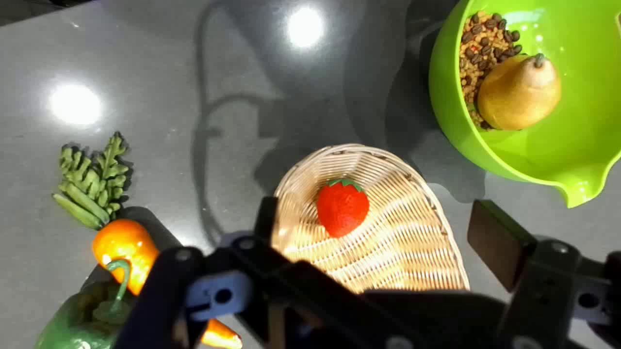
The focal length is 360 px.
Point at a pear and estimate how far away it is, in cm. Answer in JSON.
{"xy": [519, 94], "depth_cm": 30.0}
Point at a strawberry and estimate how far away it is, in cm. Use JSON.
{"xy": [342, 208], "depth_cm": 29.3}
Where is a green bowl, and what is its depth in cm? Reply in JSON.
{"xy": [449, 111], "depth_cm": 28.6}
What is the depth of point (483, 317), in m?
0.087
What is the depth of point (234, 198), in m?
0.322
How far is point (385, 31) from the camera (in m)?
0.345
